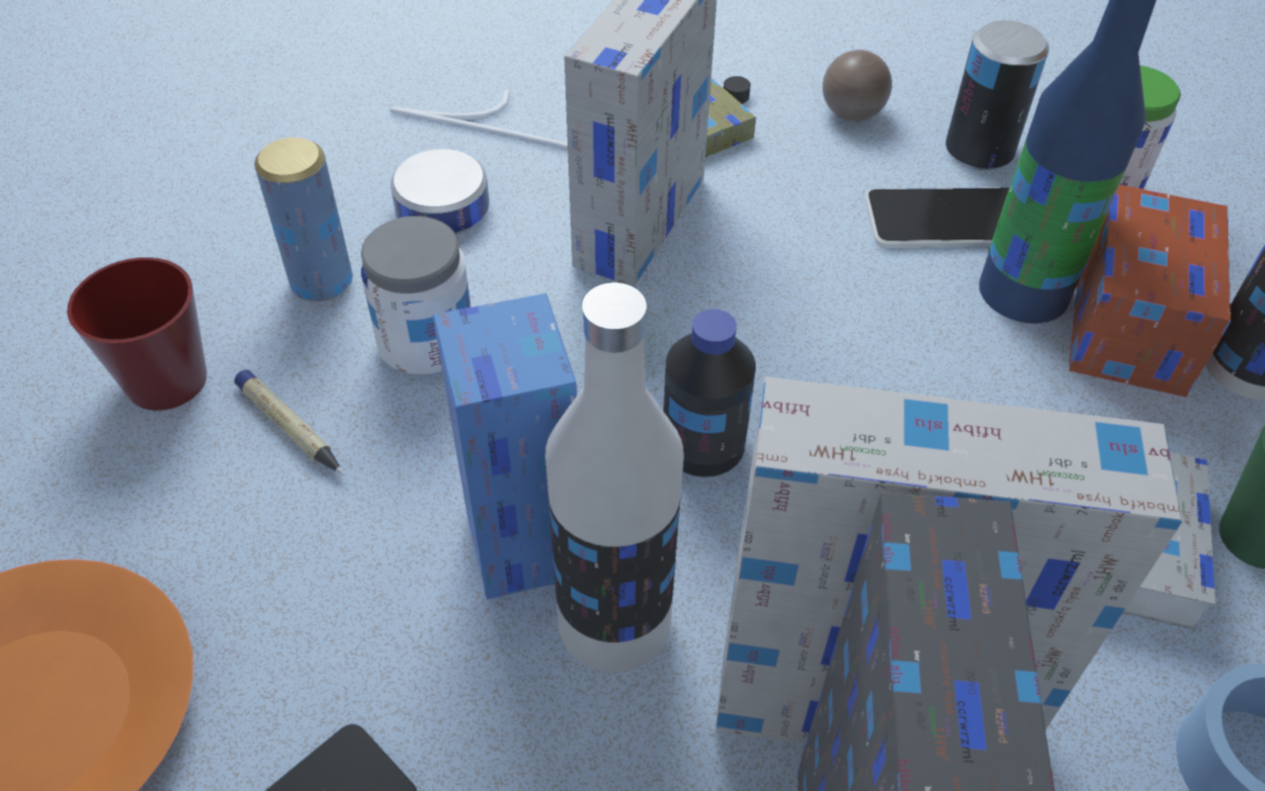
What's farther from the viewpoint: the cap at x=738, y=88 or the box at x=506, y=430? the cap
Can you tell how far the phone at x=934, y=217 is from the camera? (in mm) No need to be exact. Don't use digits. one thousand forty-three millimetres
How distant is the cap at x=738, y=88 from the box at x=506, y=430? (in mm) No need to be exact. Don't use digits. six hundred ten millimetres
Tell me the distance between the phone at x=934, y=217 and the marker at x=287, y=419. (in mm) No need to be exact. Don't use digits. five hundred eighty-one millimetres
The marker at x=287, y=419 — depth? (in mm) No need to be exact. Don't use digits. eight hundred seventy-seven millimetres
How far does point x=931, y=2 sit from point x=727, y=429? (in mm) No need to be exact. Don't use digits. six hundred ninety-six millimetres
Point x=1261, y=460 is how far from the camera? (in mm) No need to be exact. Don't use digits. seven hundred sixty-five millimetres
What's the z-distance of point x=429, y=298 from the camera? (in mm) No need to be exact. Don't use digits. eight hundred sixty-one millimetres
